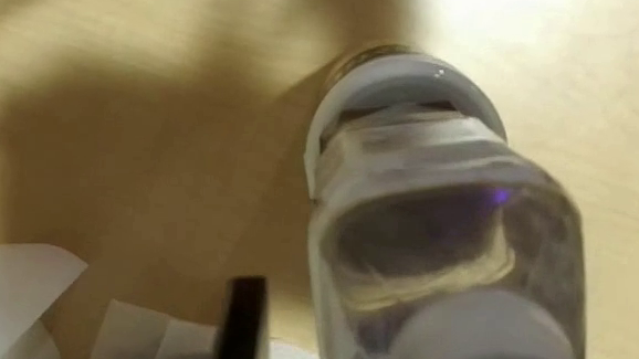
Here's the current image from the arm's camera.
the spot at [242, 187] camera range ... 21.8 inches.
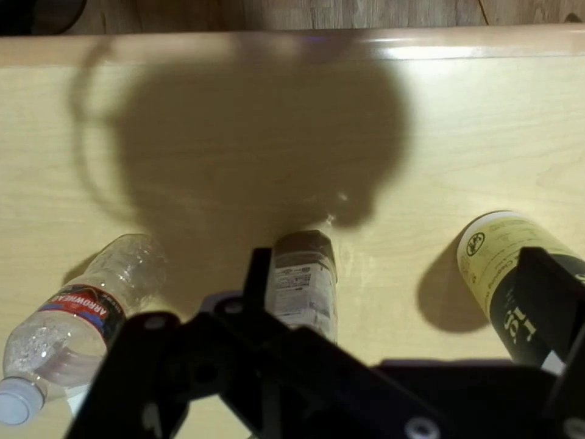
the spot at [475, 217] camera range ... 16.3 inches.
